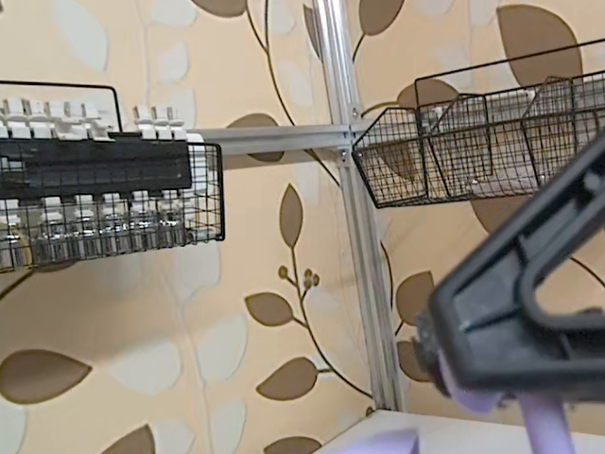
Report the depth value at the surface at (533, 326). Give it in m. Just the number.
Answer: 0.086
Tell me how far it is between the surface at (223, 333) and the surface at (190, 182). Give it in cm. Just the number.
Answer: 27.3
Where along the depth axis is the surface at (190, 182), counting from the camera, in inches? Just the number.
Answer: 25.3
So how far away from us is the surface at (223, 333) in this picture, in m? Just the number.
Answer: 0.859
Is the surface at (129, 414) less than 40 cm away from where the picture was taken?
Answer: No.
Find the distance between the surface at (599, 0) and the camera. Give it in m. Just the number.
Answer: 0.724
